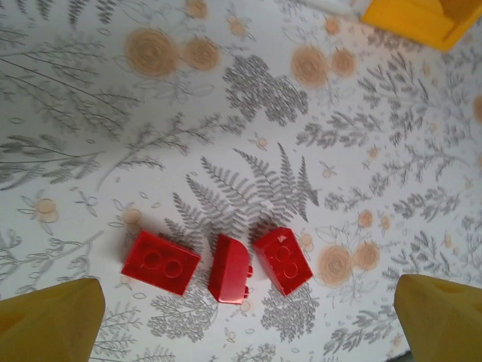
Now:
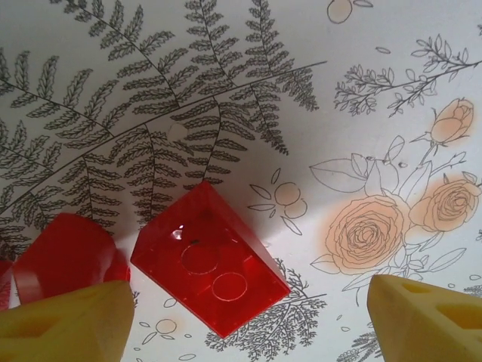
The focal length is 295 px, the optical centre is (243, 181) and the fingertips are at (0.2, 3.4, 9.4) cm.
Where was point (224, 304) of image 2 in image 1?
[287, 279]
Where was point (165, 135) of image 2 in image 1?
[266, 207]
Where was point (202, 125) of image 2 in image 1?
[279, 205]
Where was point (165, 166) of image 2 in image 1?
[263, 219]
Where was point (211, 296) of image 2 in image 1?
[283, 274]
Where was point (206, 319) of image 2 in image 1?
[281, 284]
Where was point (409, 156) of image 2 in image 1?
[351, 230]
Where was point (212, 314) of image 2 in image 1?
[283, 283]
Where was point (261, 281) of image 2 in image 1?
[302, 269]
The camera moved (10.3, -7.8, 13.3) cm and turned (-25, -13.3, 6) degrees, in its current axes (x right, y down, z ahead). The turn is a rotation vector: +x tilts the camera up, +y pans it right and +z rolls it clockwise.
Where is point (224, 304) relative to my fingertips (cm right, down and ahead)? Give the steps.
Match in image 1: (287, 279)
Lens distortion: small
Without the rotation = (287, 279) rotated by (25, 13.3, -6) degrees = (362, 139)
Disparity in y = 139 - 304 = -165 px
Pixels from centre = 139 - 181 = -42 px
Depth = (focal length · move down - pixels from centre · move ahead) / disparity = (295 · (-7.8) - (-42) · 13.3) / (-165) = (-2301 - (-558.6)) / (-165) = -1742.4 / (-165) = 10.6 cm
Right of the camera = (x - centre x) · depth / focal length = (224 - 243) · 10.6 / 295 = -0.7 cm
Down from the camera = (y - centre y) · depth / focal length = (304 - 181) · 10.6 / 295 = 4.4 cm
From the fingertips = (right, down, depth) - fingertips = (-0.7, 4.4, 10.6) - (0.2, 3.4, 9.4) = (-0.9, 1.0, 1.2) cm
Between the fingers? maybe
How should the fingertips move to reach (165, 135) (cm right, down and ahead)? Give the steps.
Match in image 1: (266, 207)
Lens distortion: small
Without the rotation = (266, 207) rotated by (25, 13.3, -6) degrees = (338, 64)
Disparity in x = 338 - 165 = 173 px
Pixels from centre = 338 - 243 = 95 px
Depth = (focal length · move right - pixels from centre · move ahead) / disparity = (295 · 10.3 - 95 · 13.3) / 173 = (3038.5 - 1263.5) / 173 = 1775 / 173 = 10.3 cm
Right of the camera = (x - centre x) · depth / focal length = (165 - 243) · 10.3 / 295 = -2.7 cm
Down from the camera = (y - centre y) · depth / focal length = (135 - 181) · 10.3 / 295 = -1.6 cm
From the fingertips = (right, down, depth) - fingertips = (-2.7, -1.6, 10.3) - (0.2, 3.4, 9.4) = (-2.9, -5.0, 0.9) cm
Between the fingers? no
